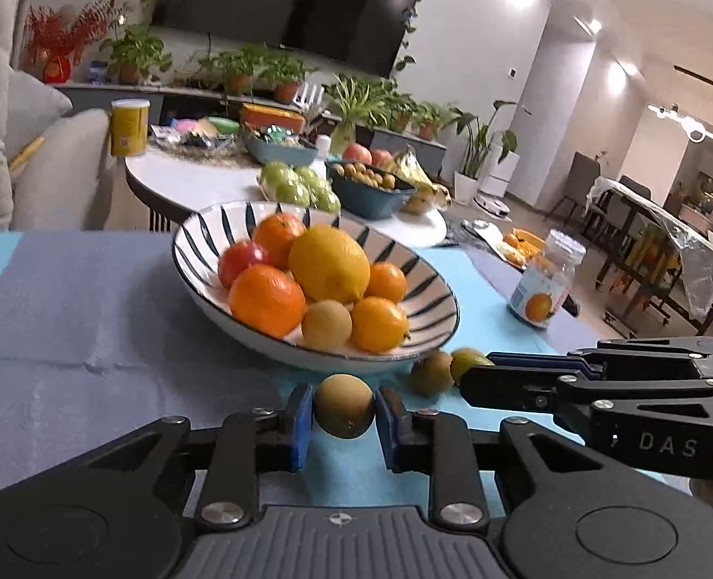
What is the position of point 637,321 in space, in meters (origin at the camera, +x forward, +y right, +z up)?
(2.337, 1.951, -0.207)

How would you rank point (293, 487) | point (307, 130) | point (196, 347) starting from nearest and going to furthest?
point (293, 487) < point (196, 347) < point (307, 130)

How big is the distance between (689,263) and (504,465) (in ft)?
7.26

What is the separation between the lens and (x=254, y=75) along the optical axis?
214.5 centimetres

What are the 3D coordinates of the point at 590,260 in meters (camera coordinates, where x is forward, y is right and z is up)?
(3.381, 2.199, 0.283)

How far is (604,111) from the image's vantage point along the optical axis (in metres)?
4.12

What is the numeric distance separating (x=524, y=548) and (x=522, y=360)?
140 mm

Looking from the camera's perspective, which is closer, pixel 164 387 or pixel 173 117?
pixel 164 387

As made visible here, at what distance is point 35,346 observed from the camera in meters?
0.15

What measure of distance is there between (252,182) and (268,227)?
1.933 ft

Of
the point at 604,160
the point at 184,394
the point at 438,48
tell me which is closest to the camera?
the point at 184,394

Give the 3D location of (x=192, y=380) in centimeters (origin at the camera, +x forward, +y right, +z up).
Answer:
(18.0, -7.8, -4.3)

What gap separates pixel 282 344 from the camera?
174 millimetres

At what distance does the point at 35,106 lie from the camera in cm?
42.4

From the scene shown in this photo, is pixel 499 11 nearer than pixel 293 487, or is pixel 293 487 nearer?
pixel 293 487

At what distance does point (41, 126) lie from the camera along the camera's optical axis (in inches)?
17.69

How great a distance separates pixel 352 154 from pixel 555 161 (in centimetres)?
398.9

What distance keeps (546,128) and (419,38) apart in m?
2.16

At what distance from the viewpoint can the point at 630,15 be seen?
108.60 inches

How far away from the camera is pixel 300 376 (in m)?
0.21

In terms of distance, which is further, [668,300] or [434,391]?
[668,300]

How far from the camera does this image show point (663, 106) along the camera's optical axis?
384.8cm

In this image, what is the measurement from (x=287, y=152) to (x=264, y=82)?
165.6 cm
